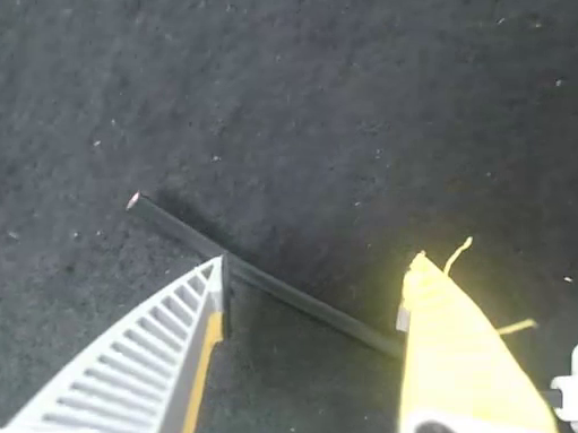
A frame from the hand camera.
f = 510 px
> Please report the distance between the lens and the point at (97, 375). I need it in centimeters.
The depth is 8.9 cm.
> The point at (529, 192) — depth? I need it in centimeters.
Depth: 15.1 cm.
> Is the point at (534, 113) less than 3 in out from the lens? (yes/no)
No.
